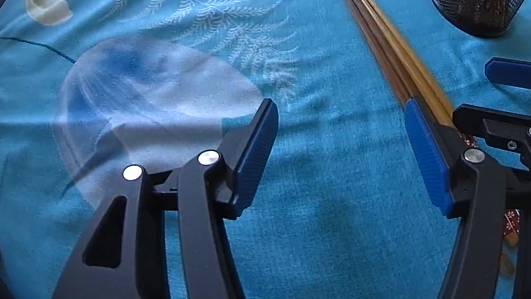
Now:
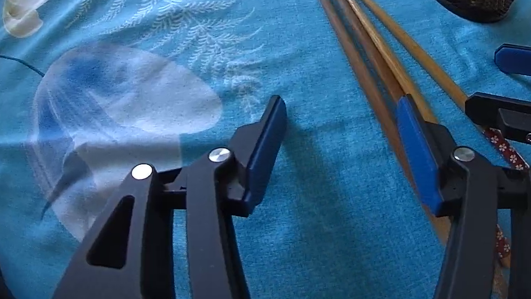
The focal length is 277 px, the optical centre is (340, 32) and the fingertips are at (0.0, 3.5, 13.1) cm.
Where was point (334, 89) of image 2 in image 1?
[359, 86]
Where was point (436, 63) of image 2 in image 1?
[444, 70]
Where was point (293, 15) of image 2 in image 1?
[323, 24]
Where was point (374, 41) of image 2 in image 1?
[392, 49]
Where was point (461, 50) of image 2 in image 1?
[465, 60]
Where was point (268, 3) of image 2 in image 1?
[301, 12]
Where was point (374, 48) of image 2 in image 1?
[393, 55]
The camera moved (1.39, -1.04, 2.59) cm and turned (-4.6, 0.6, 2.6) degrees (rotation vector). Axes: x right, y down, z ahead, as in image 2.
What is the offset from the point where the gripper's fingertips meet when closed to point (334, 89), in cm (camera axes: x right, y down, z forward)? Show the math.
Same point in image 1: (359, 86)
Lens distortion: small
Corrected for the turn = (359, 86) rotated by (4.6, -0.6, -2.6) degrees = (358, 62)
Shift in y = 62 − 89 = -27 px
Pixels from centre = 62 − 32 = 30 px
Depth = (focal length × move down − pixels from centre × move ahead) ÷ shift = (277 × (-1.04) − 30 × 2.59) ÷ (-27) = (-288.08 − 77.7) ÷ (-27) = -365.78 ÷ (-27) = 13.5 cm
Right of the camera = (x − centre x) × depth ÷ focal length = (334 − 340) × 13.5 ÷ 277 = -0.3 cm
Down from the camera = (y − centre y) × depth ÷ focal length = (89 − 32) × 13.5 ÷ 277 = 2.8 cm
Offset = (right, down, depth) − fingertips = (-0.3, 2.8, 13.5) − (0.0, 3.5, 13.1) = (-0.3, -0.7, 0.4) cm
Between the fingers? maybe
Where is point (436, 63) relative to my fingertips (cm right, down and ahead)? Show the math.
Same point in image 1: (444, 70)
Lens distortion: small
Corrected for the turn = (444, 70) rotated by (4.6, -0.6, -2.6) degrees = (441, 43)
Shift in y = 43 − 63 = -20 px
Pixels from centre = 43 − 32 = 11 px
Depth = (focal length × move down − pixels from centre × move ahead) ÷ shift = (277 × (-1.04) − 11 × 2.59) ÷ (-20) = (-288.08 − 28.49) ÷ (-20) = -316.57 ÷ (-20) = 15.8 cm
Right of the camera ≈ 5.7 cm
Down from the camera ≈ 1.8 cm
Offset = (right, down, depth) − fingertips = (5.7, 1.8, 15.8) − (0.0, 3.5, 13.1) = (5.7, -1.7, 2.7) cm
Between the fingers? no
